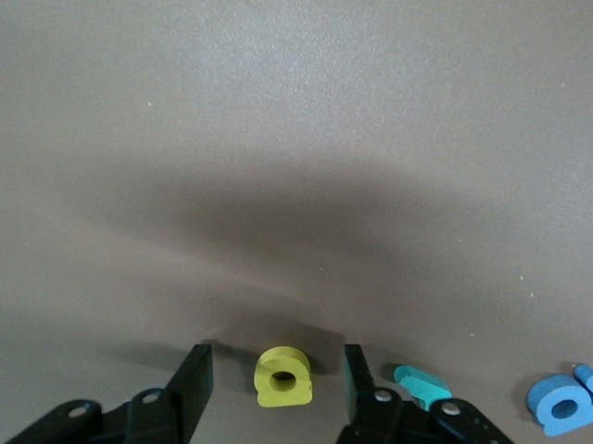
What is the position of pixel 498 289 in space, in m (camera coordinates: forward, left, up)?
(0.150, -0.084, -0.027)

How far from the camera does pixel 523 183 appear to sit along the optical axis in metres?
0.14

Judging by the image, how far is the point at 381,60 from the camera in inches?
5.10

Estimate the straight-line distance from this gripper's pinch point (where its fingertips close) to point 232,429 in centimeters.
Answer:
4.1

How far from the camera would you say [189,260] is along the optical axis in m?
0.15

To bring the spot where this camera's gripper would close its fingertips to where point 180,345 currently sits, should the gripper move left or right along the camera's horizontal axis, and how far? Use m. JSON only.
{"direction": "left", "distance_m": 0.042}

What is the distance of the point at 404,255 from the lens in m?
0.15

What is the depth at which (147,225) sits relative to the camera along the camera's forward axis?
145 mm

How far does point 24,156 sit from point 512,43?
7.39 inches

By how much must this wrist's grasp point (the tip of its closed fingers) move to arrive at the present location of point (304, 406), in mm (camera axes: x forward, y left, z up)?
(1, -13, -21)

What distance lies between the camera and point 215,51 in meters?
0.13

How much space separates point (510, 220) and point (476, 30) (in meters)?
0.07

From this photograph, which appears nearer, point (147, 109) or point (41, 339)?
point (147, 109)

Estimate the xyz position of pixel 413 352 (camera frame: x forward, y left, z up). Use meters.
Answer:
(0.158, -0.050, -0.056)

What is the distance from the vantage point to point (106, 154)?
0.14 meters

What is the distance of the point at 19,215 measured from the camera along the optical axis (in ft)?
0.47

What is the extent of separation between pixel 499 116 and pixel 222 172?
0.351ft

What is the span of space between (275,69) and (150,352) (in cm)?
13.0

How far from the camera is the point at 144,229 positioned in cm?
14.5

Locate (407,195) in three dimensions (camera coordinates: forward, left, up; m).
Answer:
(0.141, -0.042, 0.012)

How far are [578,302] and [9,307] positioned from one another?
0.24 metres

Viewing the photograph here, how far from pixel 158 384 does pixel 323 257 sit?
96 millimetres

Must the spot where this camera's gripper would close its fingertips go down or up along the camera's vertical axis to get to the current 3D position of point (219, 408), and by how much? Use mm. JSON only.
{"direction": "down", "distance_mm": 23}

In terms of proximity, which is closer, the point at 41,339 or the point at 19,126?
the point at 19,126
